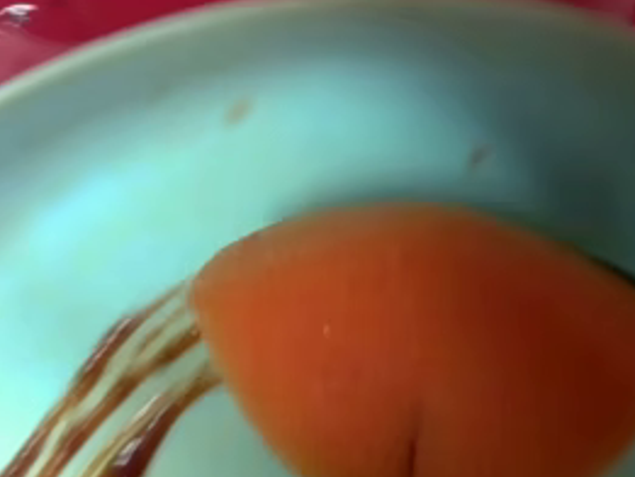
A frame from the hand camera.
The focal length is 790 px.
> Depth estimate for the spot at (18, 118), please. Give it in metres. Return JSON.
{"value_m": 0.102}
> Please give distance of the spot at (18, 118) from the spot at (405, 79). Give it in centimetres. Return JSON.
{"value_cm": 4.8}
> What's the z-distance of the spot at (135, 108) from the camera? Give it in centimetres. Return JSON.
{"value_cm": 10.2}
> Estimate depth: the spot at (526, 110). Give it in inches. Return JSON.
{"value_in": 4.1}
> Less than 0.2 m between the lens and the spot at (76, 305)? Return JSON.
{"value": true}
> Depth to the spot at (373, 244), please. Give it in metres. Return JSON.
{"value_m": 0.093}
